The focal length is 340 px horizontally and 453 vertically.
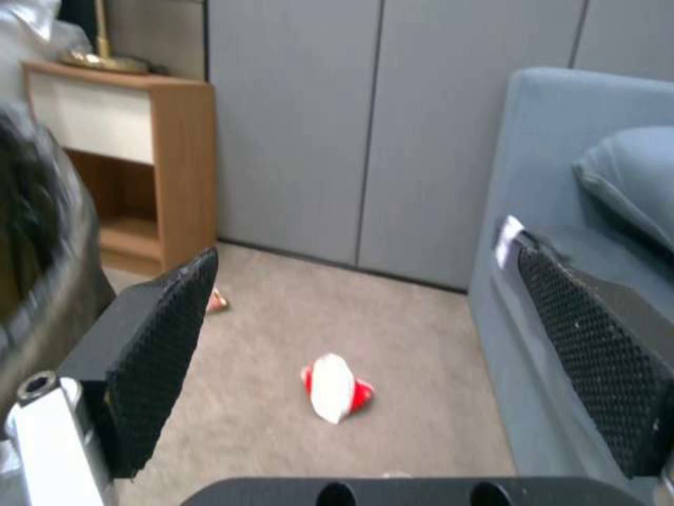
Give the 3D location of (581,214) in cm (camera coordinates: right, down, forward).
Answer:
(59.8, -6.8, 83.3)

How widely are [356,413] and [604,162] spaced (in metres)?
0.674

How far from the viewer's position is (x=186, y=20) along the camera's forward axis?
1111 mm

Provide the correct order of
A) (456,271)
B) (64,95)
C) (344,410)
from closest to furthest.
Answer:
(344,410) < (64,95) < (456,271)

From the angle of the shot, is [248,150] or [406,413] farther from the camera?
[248,150]

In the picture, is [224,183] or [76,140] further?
[224,183]

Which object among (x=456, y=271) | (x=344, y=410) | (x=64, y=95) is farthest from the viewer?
(x=456, y=271)

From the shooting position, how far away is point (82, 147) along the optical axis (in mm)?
941

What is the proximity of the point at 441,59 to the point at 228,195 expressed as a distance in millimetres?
798

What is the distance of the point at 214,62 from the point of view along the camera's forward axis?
1.128m

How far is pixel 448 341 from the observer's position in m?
0.930

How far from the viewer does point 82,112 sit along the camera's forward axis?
905 mm

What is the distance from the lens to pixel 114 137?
0.911m

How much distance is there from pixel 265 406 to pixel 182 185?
64.3 cm

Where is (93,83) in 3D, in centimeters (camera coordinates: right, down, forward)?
(-62.6, -32.2, 87.3)

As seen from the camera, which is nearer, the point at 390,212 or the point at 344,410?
the point at 344,410

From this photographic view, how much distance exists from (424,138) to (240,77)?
613 mm

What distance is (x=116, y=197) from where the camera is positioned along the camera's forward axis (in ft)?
4.249

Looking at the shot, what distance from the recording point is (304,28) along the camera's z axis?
103.3cm

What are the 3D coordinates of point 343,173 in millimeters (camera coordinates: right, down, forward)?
(20, -193, 1139)

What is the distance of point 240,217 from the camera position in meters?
1.279

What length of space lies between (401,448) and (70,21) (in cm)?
137.2

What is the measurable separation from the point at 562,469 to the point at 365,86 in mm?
867
